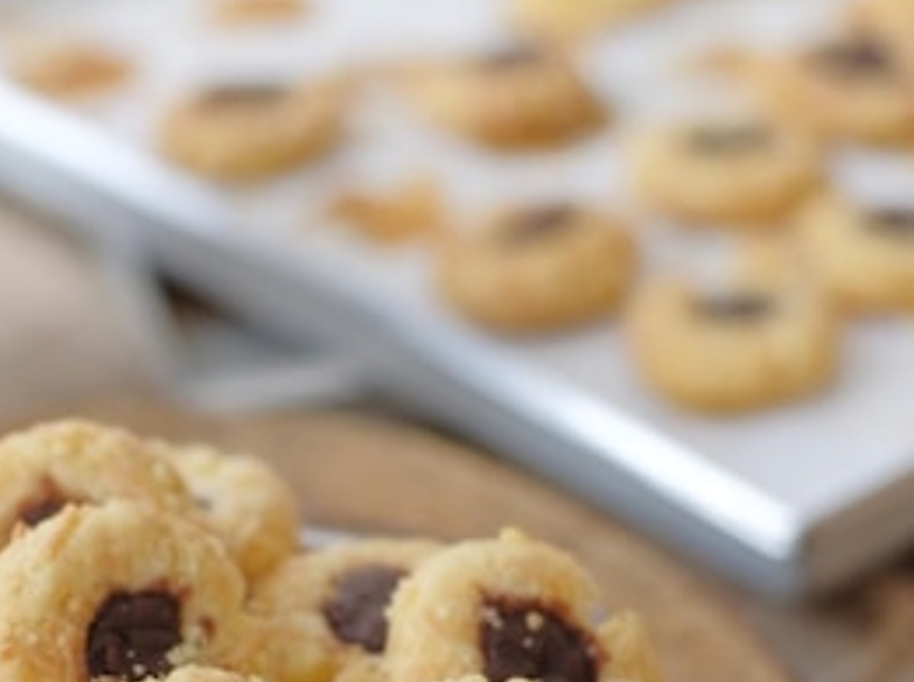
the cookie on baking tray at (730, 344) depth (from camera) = 78.0 cm
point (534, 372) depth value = 79.5 cm
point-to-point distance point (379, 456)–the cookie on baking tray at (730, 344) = 9.4 cm
